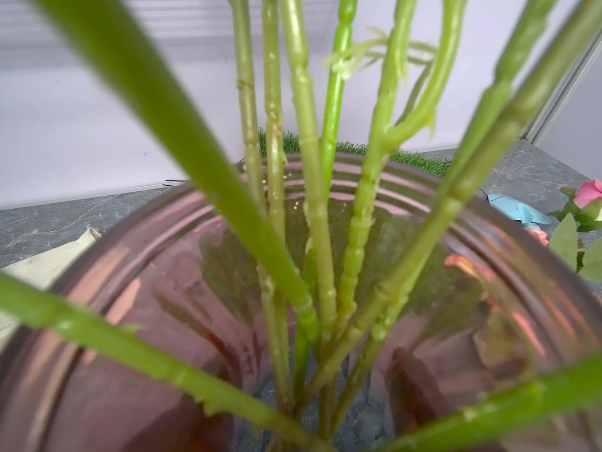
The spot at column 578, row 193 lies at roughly 10.4 inches from the camera.
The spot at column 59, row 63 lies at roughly 12.9 inches from the camera.
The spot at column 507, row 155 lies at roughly 19.4 inches from the camera.
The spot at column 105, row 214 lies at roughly 15.0 inches from the camera.
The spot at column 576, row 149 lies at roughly 19.6 inches from the camera.
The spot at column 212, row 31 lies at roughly 14.1 inches from the camera.
